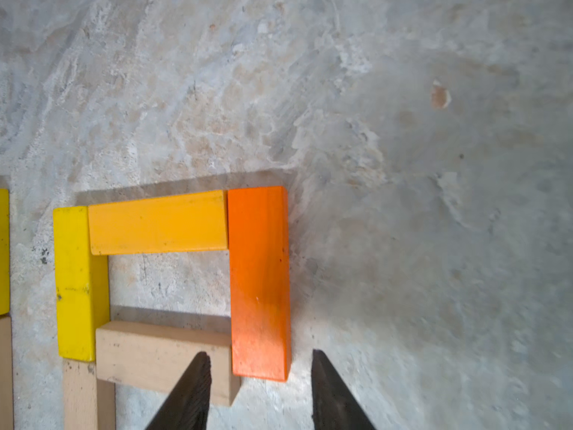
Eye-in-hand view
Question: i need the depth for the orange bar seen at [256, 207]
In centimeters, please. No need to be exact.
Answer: About 13 cm

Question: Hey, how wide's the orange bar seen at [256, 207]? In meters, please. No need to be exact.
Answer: About 0.03 m

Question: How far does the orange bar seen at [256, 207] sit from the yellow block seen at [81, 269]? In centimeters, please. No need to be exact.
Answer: About 12 cm

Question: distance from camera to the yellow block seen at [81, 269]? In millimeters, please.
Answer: About 160 mm

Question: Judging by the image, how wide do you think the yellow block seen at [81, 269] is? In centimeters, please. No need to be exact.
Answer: About 3 cm

